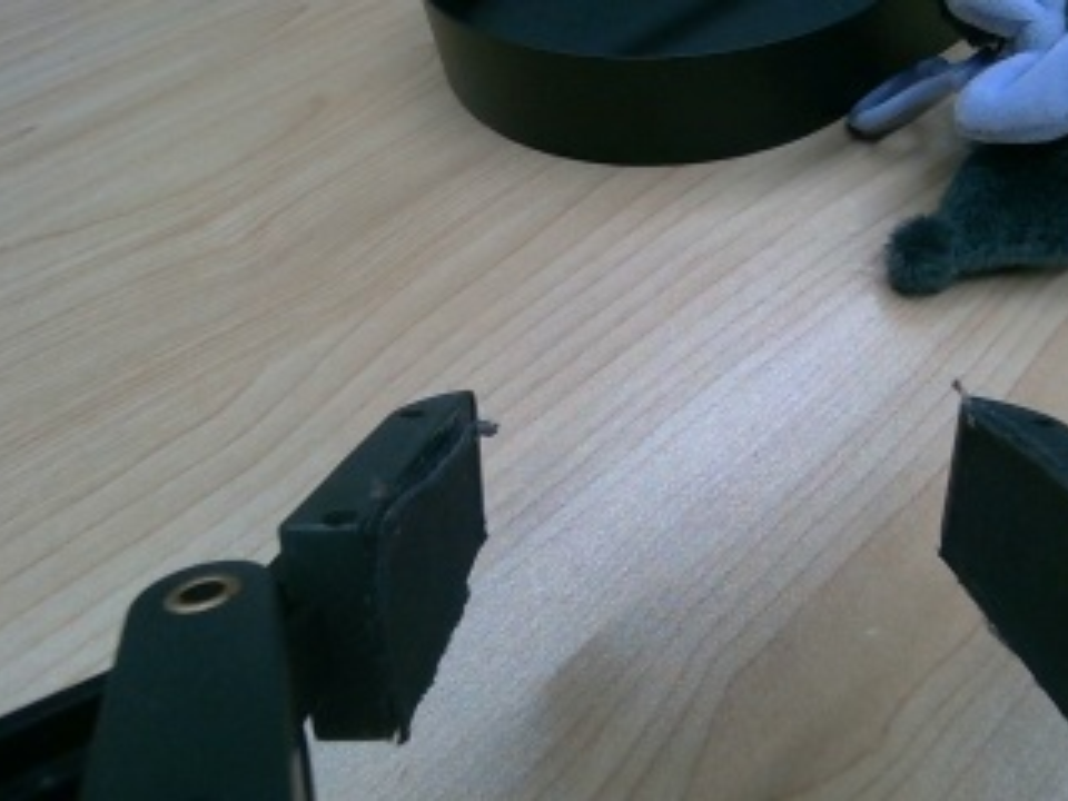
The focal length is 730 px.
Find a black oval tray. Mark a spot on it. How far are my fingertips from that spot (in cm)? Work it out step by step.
Where the fingertips would meet: at (710, 442), depth ≈ 11.2 cm
Black oval tray: at (665, 81), depth ≈ 17.8 cm
Ahead = object depth - fingertip depth = 17.8 - 11.2 = 6.6 cm
Right of the fingertips ≈ -0.5 cm
Down from the fingertips ≈ -8.5 cm
Distance = √(ahead² + right² + down²) = √(6.6² + (-0.5)² + (-8.5)²) = 10.8 cm
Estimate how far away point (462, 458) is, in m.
0.089
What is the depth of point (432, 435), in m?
0.085
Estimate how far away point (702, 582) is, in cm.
12.8
